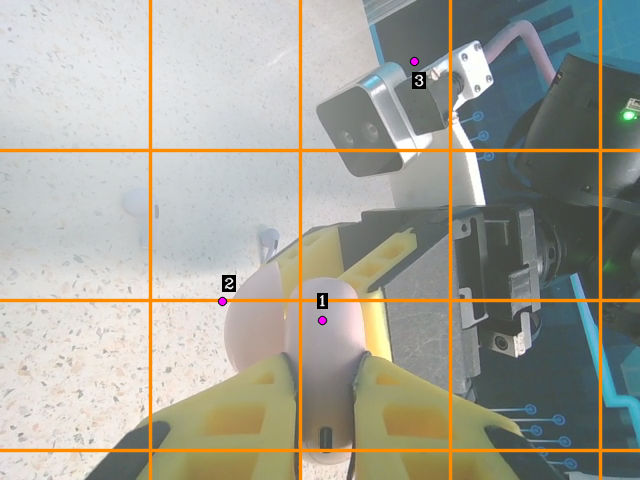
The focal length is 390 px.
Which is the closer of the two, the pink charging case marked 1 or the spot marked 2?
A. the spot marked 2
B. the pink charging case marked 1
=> B.
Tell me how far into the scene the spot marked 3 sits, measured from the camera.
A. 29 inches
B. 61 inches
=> A.
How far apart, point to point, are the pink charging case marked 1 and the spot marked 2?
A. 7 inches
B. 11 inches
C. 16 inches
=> A.
